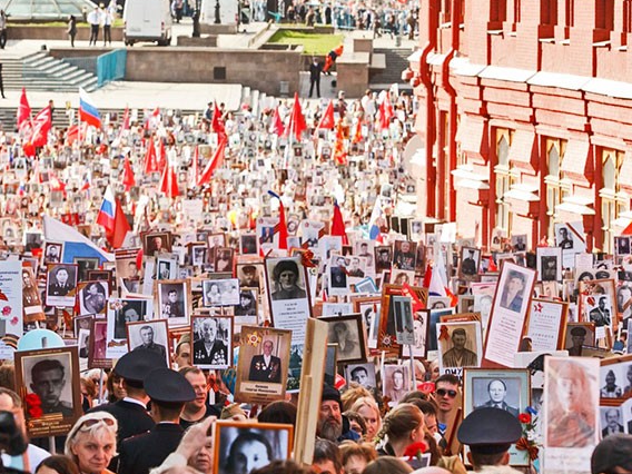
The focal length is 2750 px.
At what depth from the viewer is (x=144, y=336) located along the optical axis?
17.8 m

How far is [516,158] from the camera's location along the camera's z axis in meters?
41.5

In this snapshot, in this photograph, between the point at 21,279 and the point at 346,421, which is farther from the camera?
the point at 21,279

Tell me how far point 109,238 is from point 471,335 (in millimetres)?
14732

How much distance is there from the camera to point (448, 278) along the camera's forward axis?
92.1 feet

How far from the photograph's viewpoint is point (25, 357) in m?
13.8

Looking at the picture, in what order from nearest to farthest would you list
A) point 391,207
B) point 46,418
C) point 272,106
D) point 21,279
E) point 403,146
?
point 46,418 < point 21,279 < point 391,207 < point 403,146 < point 272,106

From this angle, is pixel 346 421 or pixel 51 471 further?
pixel 346 421

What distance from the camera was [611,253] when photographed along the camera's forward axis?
32415 mm

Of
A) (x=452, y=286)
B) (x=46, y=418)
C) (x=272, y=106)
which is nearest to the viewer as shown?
(x=46, y=418)

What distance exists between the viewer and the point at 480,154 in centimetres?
4282

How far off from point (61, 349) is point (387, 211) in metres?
31.0

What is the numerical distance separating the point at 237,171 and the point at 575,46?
11692 millimetres

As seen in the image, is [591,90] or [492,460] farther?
[591,90]

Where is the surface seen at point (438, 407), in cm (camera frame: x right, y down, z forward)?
(68, 95, 1542)

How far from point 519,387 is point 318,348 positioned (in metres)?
4.10

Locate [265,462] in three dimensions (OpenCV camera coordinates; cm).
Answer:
(-18, 78, 956)

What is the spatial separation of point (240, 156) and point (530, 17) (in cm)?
1204

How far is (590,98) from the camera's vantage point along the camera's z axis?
38.6m

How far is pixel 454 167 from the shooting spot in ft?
147

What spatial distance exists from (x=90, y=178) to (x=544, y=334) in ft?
98.6

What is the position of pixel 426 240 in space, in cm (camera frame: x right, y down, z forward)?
(141, 5, 3509)

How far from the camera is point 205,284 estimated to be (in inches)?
799
